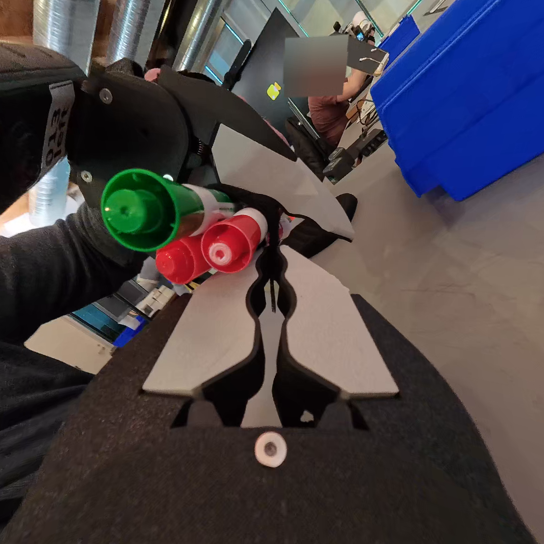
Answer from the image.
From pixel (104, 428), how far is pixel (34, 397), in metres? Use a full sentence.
A straight line from pixel (104, 428) to pixel (34, 397) would be 0.351 m long.
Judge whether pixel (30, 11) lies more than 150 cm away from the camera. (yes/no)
yes
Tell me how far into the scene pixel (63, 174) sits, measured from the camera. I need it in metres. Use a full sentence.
Pixel (63, 174) sits 3.553 m from the camera.
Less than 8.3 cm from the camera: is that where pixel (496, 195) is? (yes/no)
no
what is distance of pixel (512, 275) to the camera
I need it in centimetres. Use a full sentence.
The range from the camera to pixel (512, 275) is 14.5 cm.
